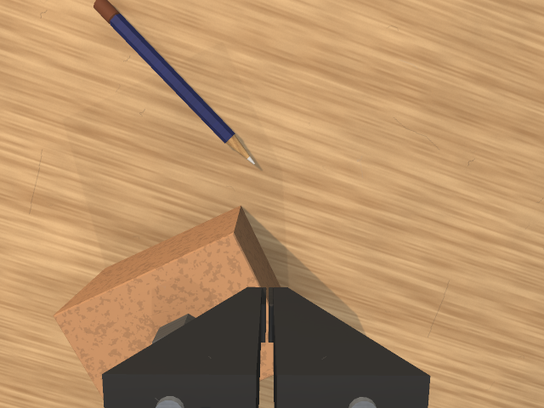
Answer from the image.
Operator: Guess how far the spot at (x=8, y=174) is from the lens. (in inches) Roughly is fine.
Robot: 12 inches
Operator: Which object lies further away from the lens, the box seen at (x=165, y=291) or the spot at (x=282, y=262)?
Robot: The spot at (x=282, y=262)
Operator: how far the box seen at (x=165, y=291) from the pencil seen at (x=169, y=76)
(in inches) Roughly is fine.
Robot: 6 inches
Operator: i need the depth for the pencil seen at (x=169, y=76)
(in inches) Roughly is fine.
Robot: 11 inches
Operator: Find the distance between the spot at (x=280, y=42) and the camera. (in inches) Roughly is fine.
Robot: 12 inches
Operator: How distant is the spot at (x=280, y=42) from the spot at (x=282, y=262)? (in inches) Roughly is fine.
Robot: 6 inches
